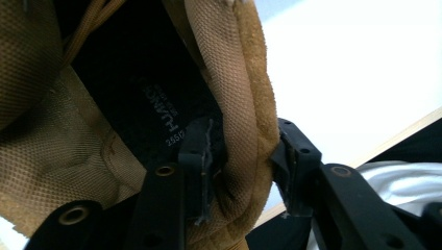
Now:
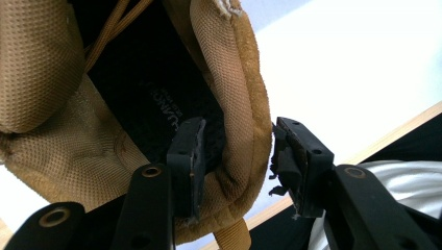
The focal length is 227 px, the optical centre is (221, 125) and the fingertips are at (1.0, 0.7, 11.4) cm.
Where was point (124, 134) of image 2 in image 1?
[113, 134]
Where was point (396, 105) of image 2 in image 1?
[404, 105]
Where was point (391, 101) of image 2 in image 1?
[399, 101]
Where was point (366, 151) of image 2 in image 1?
[371, 152]
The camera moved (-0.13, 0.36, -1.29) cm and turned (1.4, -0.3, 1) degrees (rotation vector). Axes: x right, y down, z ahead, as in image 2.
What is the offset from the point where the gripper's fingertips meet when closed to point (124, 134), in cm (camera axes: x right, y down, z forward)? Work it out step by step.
In image 1: (113, 134)
Lens distortion: small
Corrected for the turn = (113, 134) rotated by (-1.4, 0.3, -1) degrees = (115, 141)
Shift in x = 115 − 124 = -9 px, too small to triangulate
Depth ≈ 16.1 cm
Right of the camera = (x − centre x) × depth / focal length = (124 − 221) × 16.1 / 227 = -6.9 cm
Down from the camera = (y − centre y) × depth / focal length = (134 − 125) × 16.1 / 227 = 0.6 cm
Offset = (right, down, depth) − fingertips = (-6.9, 0.6, 16.1) − (1.0, 0.7, 11.4) = (-7.9, -0.1, 4.7) cm
Between the fingers? no
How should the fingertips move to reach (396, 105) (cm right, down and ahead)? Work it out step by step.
In image 1: (404, 105)
Lens distortion: small
Corrected for the turn = (404, 105) rotated by (-1.4, 0.3, -1) degrees = (405, 107)
Shift in x = 405 − 396 = 9 px, too small to triangulate
Depth ≈ 24.6 cm
Right of the camera ≈ 19.3 cm
Down from the camera ≈ -2.1 cm
Offset = (right, down, depth) − fingertips = (19.3, -2.1, 24.6) − (1.0, 0.7, 11.4) = (18.3, -2.8, 13.2) cm
Between the fingers? no
